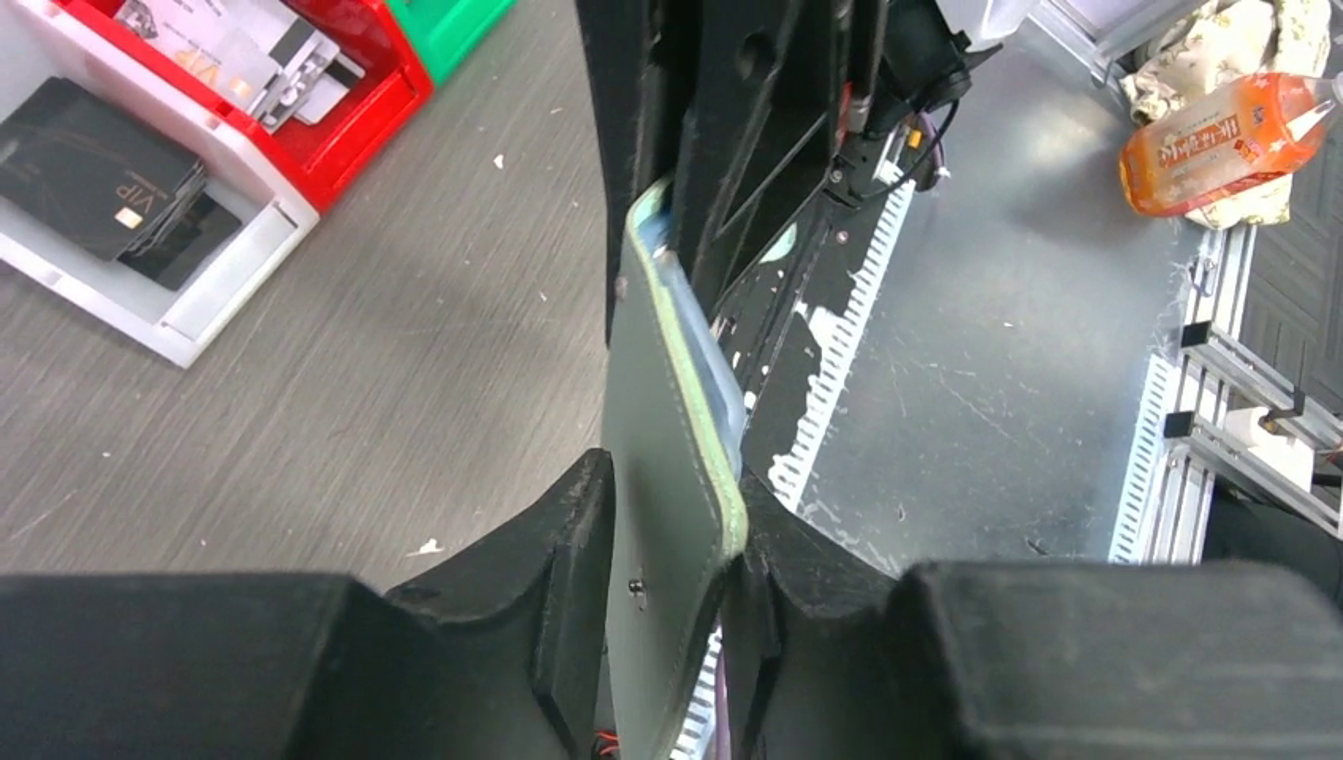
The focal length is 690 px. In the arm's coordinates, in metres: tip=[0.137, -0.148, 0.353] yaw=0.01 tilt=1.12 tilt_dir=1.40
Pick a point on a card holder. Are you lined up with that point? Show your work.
Card holder: pixel (662, 396)
Spot straight below the gripper: (659, 466)
Gap right in the image ~ -0.009 m
Gap up in the image ~ 0.009 m
Image right, in the arm's axes = (cos(yaw), sin(yaw)) = (cos(0.01), sin(0.01)) = (1.000, 0.010)
Image up, in the arm's axes = (-sin(yaw), cos(yaw)) = (-0.010, 1.000)
Move = gap right * image right + gap up * image up = -0.009 * (1.000, 0.010) + 0.009 * (-0.010, 1.000) = (-0.009, 0.009) m
Goal = tip + move = (0.137, -0.148) + (-0.009, 0.009) = (0.128, -0.139) m
Length of the move = sqrt((-0.009)**2 + 0.009**2) = 0.013 m
Lined up (within 0.02 m)? 0.013 < 0.02, so yes
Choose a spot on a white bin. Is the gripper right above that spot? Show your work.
White bin: pixel (238, 273)
Spot straight below the gripper: (659, 466)
Gap right in the image ~ -0.159 m
Gap up in the image ~ 0.132 m
Image right, in the arm's axes = (cos(yaw), sin(yaw)) = (cos(0.01), sin(0.01)) = (1.000, 0.010)
Image up, in the arm's axes = (-sin(yaw), cos(yaw)) = (-0.010, 1.000)
Move = gap right * image right + gap up * image up = -0.159 * (1.000, 0.010) + 0.132 * (-0.010, 1.000) = (-0.160, 0.130) m
Goal = tip + move = (0.137, -0.148) + (-0.160, 0.130) = (-0.023, -0.018) m
Length of the move = sqrt((-0.160)**2 + 0.130**2) = 0.206 m
Lined up (within 0.02 m)? 0.206 >= 0.02, so no
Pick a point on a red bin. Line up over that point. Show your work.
Red bin: pixel (376, 65)
Spot straight below the gripper: (659, 466)
Gap right in the image ~ -0.099 m
Gap up in the image ~ 0.296 m
Image right, in the arm's axes = (cos(yaw), sin(yaw)) = (cos(0.01), sin(0.01)) = (1.000, 0.010)
Image up, in the arm's axes = (-sin(yaw), cos(yaw)) = (-0.010, 1.000)
Move = gap right * image right + gap up * image up = -0.099 * (1.000, 0.010) + 0.296 * (-0.010, 1.000) = (-0.102, 0.295) m
Goal = tip + move = (0.137, -0.148) + (-0.102, 0.295) = (0.035, 0.147) m
Length of the move = sqrt((-0.102)**2 + 0.295**2) = 0.312 m
Lined up before moving (within 0.02 m)? 0.312 >= 0.02, so no
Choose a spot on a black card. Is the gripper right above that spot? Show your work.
Black card: pixel (87, 165)
Spot straight below the gripper: (659, 466)
Gap right in the image ~ -0.241 m
Gap up in the image ~ 0.187 m
Image right, in the arm's axes = (cos(yaw), sin(yaw)) = (cos(0.01), sin(0.01)) = (1.000, 0.010)
Image up, in the arm's axes = (-sin(yaw), cos(yaw)) = (-0.010, 1.000)
Move = gap right * image right + gap up * image up = -0.241 * (1.000, 0.010) + 0.187 * (-0.010, 1.000) = (-0.243, 0.185) m
Goal = tip + move = (0.137, -0.148) + (-0.243, 0.185) = (-0.106, 0.037) m
Length of the move = sqrt((-0.243)**2 + 0.185**2) = 0.305 m
Lined up (within 0.02 m)? 0.305 >= 0.02, so no
